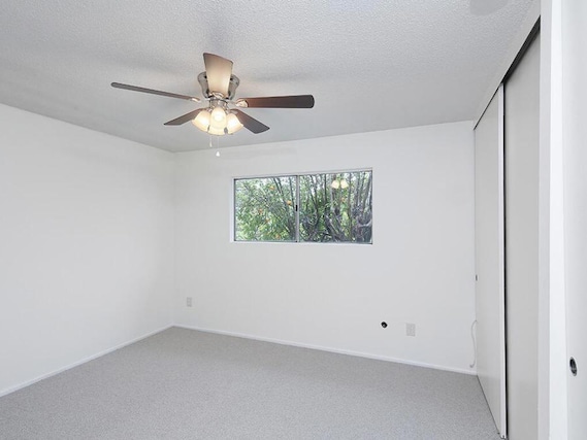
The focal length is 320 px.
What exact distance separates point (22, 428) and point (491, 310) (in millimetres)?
3277

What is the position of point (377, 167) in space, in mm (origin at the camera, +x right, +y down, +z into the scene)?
(859, -545, 3349)

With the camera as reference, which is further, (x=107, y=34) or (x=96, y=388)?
(x=96, y=388)

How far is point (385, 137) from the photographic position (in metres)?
3.31

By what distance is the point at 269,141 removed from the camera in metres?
3.70

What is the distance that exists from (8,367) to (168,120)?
2444 millimetres

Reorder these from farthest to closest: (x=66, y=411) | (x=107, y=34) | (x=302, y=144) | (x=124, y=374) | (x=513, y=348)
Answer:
1. (x=302, y=144)
2. (x=124, y=374)
3. (x=66, y=411)
4. (x=513, y=348)
5. (x=107, y=34)

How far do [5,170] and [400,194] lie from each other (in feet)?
11.4

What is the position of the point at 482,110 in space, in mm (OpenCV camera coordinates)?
(1486, -864, 2592)

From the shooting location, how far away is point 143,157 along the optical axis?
3816 mm

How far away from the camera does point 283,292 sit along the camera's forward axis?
146 inches

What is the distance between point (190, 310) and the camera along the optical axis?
417cm

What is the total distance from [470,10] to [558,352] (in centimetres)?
145

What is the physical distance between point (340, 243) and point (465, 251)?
47.0 inches

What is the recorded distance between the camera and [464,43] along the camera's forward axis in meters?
1.72

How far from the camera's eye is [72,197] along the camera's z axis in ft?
9.87

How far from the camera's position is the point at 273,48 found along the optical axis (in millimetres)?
1726

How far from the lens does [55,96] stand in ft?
7.69

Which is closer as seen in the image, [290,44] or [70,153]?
[290,44]

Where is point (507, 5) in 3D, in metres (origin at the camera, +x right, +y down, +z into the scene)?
(0.92, -0.93, 1.42)

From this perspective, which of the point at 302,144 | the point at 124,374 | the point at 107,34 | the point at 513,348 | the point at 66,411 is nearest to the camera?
the point at 107,34

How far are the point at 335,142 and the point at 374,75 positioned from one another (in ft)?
4.67

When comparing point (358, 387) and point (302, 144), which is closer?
point (358, 387)
